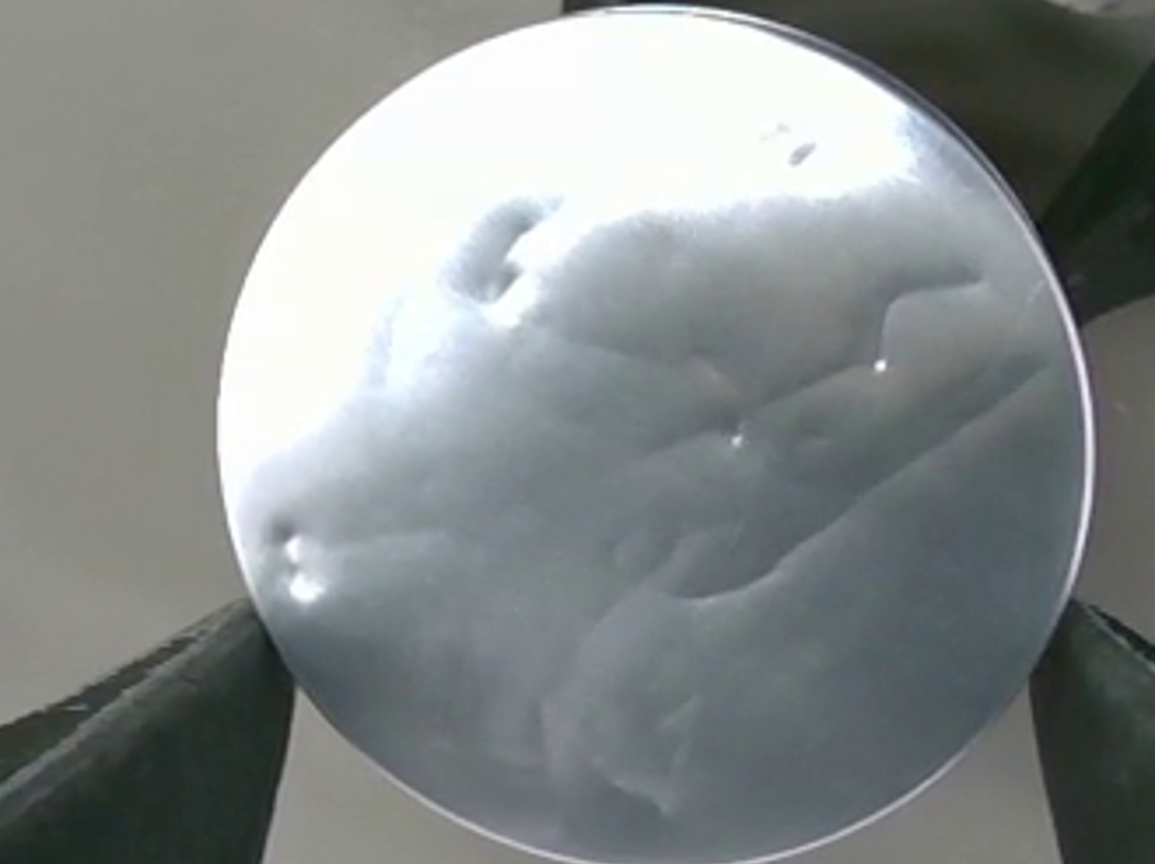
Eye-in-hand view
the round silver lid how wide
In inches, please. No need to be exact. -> roughly 3in
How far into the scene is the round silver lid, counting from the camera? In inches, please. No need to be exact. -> roughly 5in
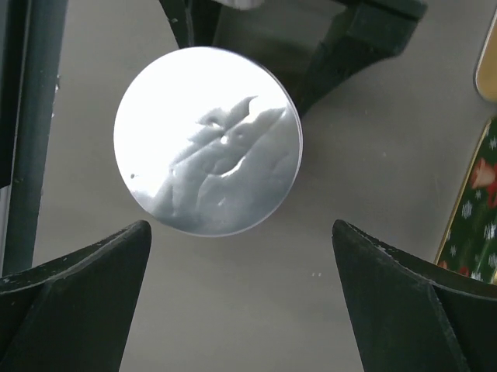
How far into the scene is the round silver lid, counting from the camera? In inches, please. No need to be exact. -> roughly 5in
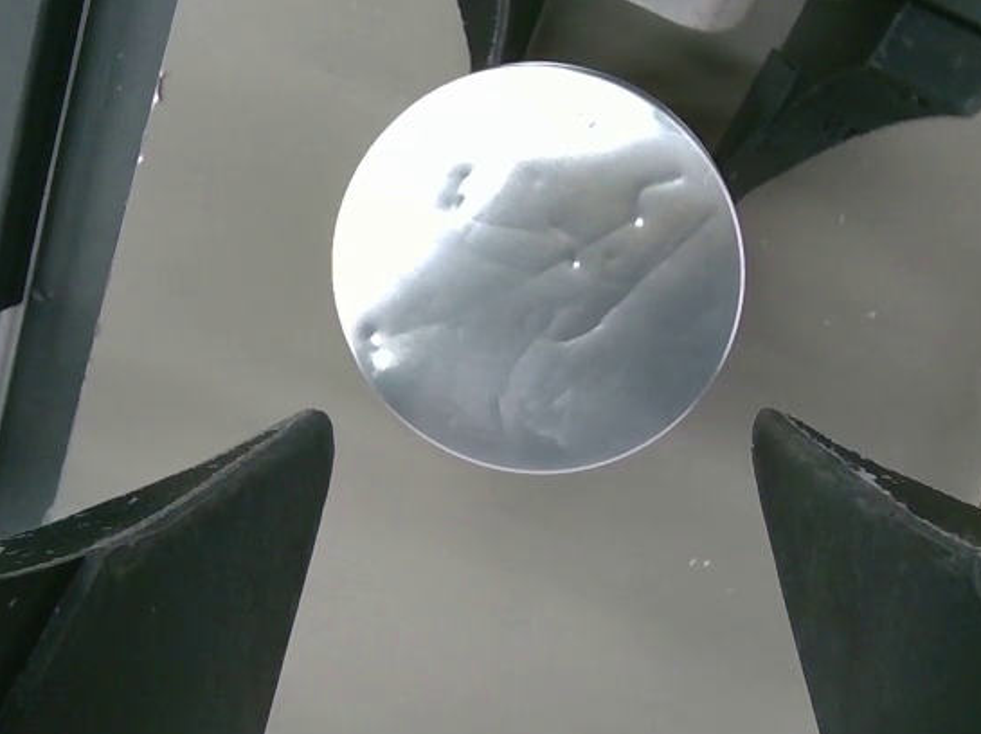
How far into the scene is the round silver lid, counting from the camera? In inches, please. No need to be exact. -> roughly 5in
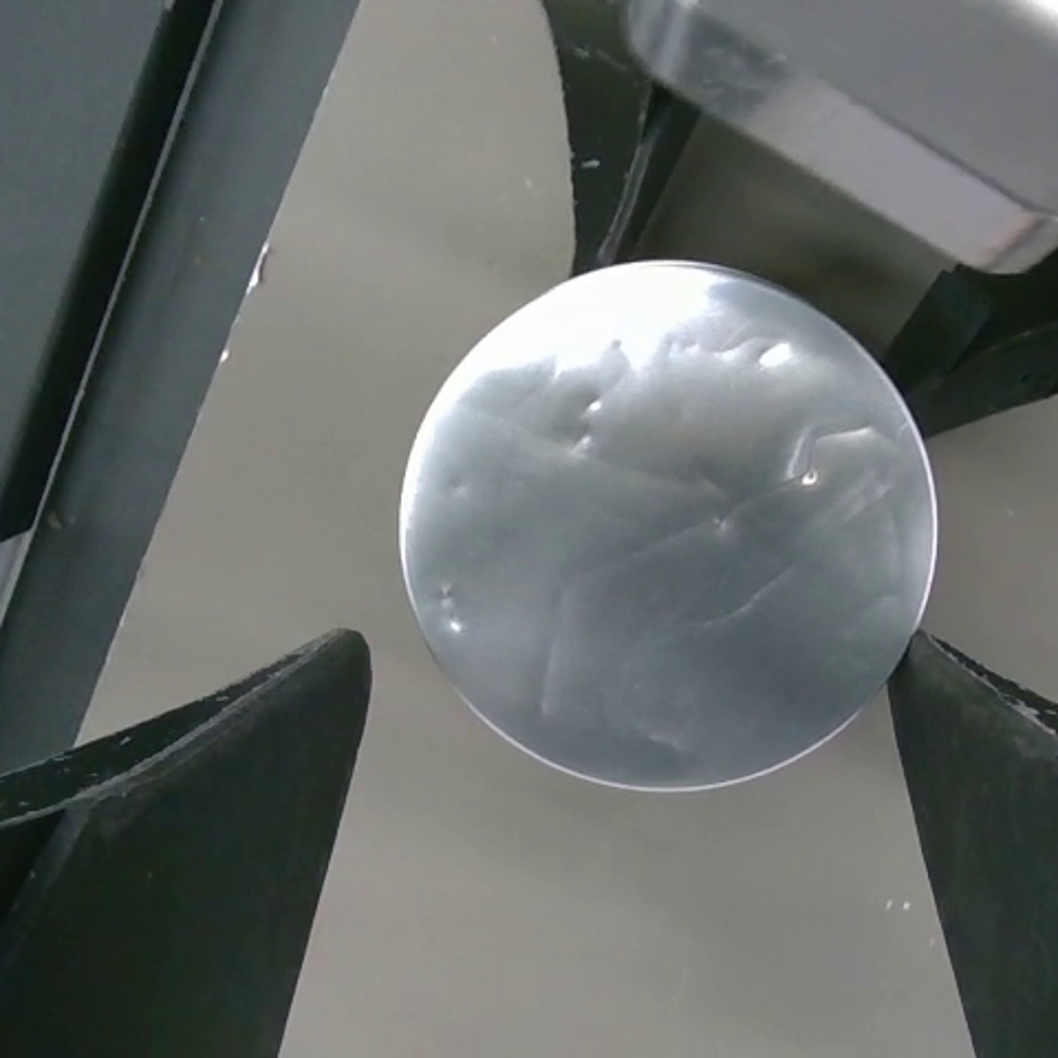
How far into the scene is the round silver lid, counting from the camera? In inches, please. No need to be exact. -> roughly 5in
